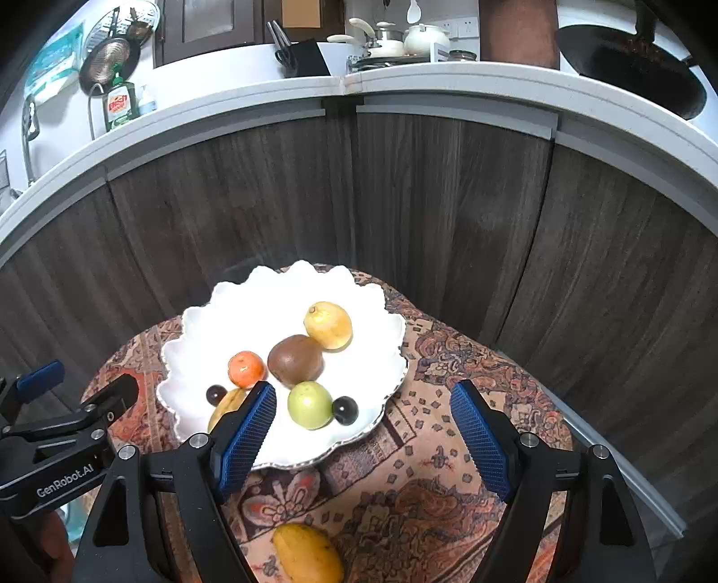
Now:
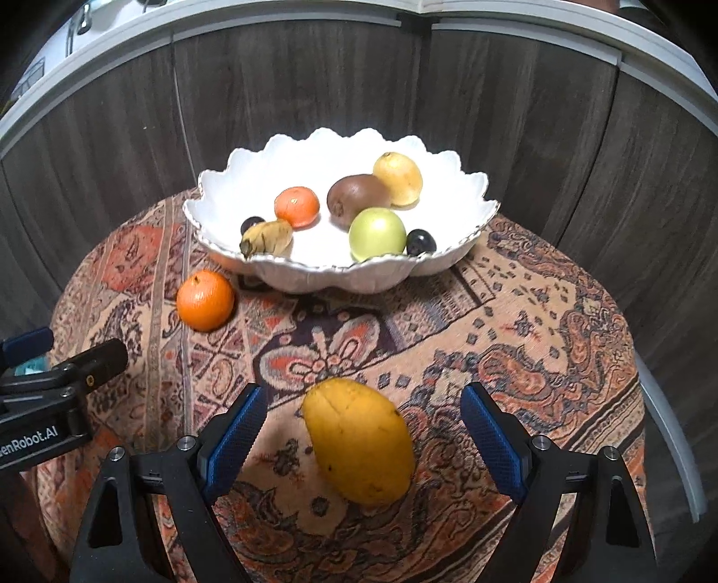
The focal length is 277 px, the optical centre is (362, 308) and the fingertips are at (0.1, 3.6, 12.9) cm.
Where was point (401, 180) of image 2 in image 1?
[329, 333]
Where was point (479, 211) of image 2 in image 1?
[396, 372]
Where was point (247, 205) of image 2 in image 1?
[207, 369]
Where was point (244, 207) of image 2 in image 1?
[206, 372]
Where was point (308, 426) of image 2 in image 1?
[277, 553]
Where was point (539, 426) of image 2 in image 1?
[447, 538]
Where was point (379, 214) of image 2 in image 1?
[307, 392]
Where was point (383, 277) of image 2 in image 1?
[316, 458]
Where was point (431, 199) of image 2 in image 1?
[357, 347]
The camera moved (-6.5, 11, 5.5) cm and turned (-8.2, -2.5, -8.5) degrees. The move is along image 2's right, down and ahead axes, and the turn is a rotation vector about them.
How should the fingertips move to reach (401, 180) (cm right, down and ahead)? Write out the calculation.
In image 1: (329, 333)
Lens distortion: too large to triangulate
Depth by eye ≈ 25.9 cm
Right of the camera ≈ 4.0 cm
Down from the camera ≈ -13.1 cm
From the fingertips = (right, down, depth) - fingertips = (4.0, -13.1, 25.9) - (0.1, 3.6, 12.9) = (3.9, -16.7, 13.0) cm
Is that point where the fingertips would close? no
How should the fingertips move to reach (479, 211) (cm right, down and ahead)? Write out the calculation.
In image 1: (396, 372)
Lens distortion: too large to triangulate
Depth by eye ≈ 21.3 cm
Right of the camera ≈ 10.0 cm
Down from the camera ≈ -8.3 cm
From the fingertips = (right, down, depth) - fingertips = (10.0, -8.3, 21.3) - (0.1, 3.6, 12.9) = (9.9, -11.9, 8.4) cm
Is that point where the fingertips would close? no
